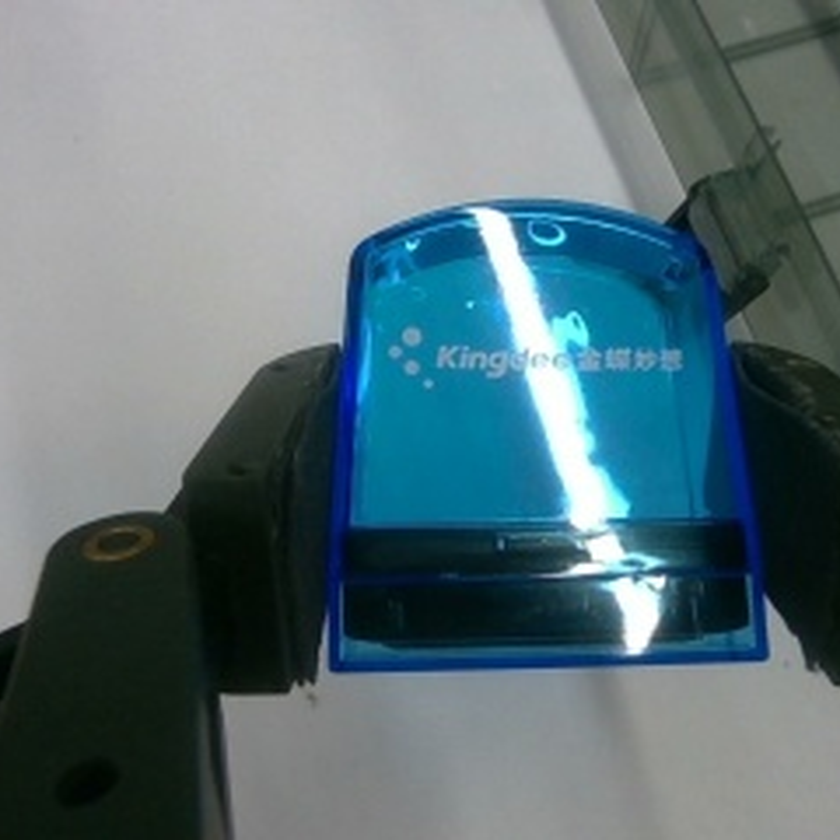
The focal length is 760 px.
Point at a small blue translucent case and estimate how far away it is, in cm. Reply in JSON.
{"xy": [544, 544], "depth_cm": 8.0}
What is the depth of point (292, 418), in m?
0.080
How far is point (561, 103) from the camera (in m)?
0.194
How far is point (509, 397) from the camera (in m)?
0.086
